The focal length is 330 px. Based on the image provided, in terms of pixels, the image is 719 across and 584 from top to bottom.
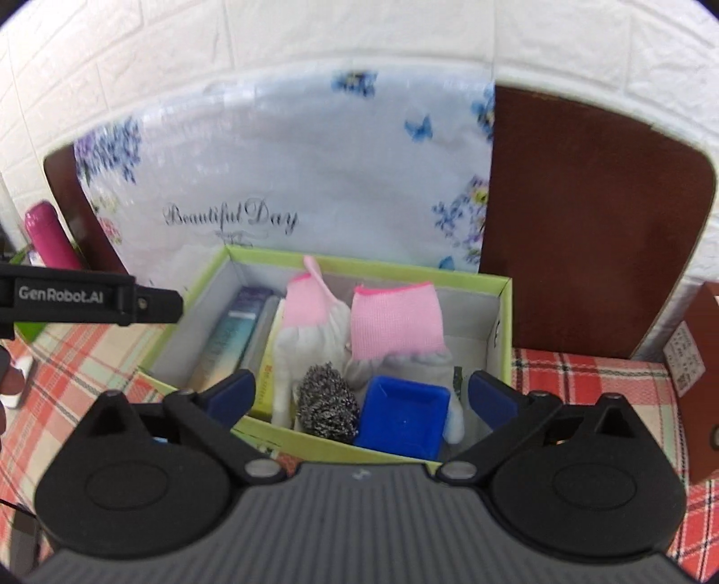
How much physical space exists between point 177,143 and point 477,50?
262 mm

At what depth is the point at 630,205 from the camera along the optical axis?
7.36 inches

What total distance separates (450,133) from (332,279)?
165 millimetres

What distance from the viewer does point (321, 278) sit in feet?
1.004

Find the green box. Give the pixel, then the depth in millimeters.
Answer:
(505, 324), 229 millimeters

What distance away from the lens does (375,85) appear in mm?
191

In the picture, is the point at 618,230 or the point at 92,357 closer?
the point at 618,230

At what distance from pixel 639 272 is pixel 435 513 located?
0.296 metres

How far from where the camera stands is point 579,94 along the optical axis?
0.164 meters

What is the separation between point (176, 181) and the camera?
0.933ft

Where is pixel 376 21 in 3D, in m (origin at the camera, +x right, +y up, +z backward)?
(0.011, 0.187, -0.173)

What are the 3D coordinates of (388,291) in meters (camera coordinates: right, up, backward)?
(0.021, 0.001, -0.252)

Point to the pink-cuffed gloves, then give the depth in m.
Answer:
(396, 324), 0.248 m

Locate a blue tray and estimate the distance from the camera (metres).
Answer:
(405,415), 0.202 metres

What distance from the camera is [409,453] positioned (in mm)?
185

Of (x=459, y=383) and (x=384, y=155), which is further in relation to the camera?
(x=459, y=383)

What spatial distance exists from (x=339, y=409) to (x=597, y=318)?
255mm

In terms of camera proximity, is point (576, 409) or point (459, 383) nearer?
point (576, 409)

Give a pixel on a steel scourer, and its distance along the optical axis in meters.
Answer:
(327, 406), 0.222 meters

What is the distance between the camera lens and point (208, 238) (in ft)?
1.087

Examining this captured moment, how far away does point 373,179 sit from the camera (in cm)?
23.9
